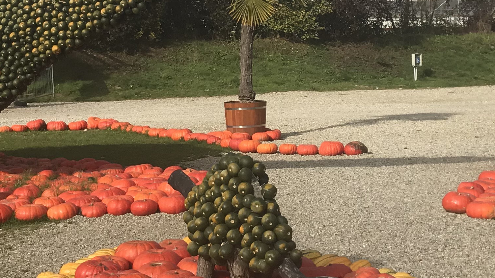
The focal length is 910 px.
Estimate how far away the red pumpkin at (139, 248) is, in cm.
771.9
